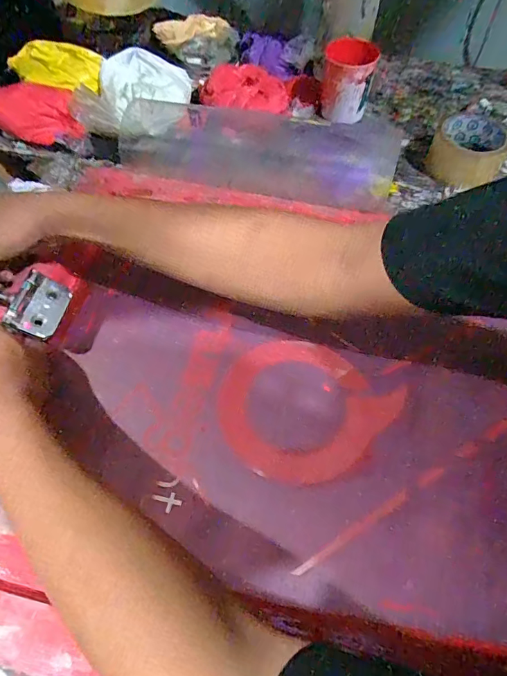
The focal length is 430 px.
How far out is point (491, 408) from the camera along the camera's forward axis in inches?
14.70

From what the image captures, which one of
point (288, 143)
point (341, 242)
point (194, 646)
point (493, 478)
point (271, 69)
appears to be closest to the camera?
point (194, 646)

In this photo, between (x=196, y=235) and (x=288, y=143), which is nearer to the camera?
(x=196, y=235)

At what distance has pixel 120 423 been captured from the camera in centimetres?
38.5

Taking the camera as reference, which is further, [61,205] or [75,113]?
[75,113]

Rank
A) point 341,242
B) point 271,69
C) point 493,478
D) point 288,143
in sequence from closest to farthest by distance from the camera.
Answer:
point 341,242 < point 493,478 < point 288,143 < point 271,69

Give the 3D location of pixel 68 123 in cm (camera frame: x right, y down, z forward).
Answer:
(-25.2, -29.2, 59.4)

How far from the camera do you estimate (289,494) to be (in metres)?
0.354

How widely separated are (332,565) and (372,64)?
0.600 metres

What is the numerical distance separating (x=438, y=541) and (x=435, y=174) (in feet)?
1.473

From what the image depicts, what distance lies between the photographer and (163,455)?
0.371 metres

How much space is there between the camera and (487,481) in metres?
0.360

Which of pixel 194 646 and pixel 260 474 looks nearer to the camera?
pixel 194 646

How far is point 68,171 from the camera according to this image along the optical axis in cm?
60.0

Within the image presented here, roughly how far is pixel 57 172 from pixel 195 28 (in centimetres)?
37.4

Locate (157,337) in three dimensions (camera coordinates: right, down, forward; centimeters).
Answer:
(-9.9, 0.0, 44.5)

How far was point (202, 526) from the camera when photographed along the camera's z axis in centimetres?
34.0

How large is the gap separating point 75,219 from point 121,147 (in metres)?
0.234

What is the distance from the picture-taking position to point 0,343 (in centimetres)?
37.1

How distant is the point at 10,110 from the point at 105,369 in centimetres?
44.5

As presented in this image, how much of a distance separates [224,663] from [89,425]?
0.241 meters

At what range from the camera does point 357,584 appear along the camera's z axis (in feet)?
1.039

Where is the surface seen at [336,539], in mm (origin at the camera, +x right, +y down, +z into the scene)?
(67, 161, 337)
